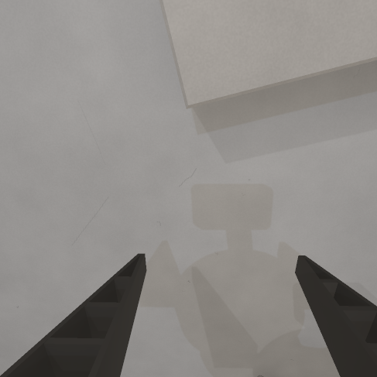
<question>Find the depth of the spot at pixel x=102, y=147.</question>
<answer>~12.9cm.</answer>
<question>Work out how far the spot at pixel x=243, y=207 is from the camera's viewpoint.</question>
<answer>~13.9cm.</answer>
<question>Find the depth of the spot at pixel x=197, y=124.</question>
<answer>~12.2cm.</answer>
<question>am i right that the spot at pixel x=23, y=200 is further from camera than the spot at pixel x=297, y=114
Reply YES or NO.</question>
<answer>YES.</answer>
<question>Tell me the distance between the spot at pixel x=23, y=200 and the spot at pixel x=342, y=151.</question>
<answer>~18.1cm.</answer>
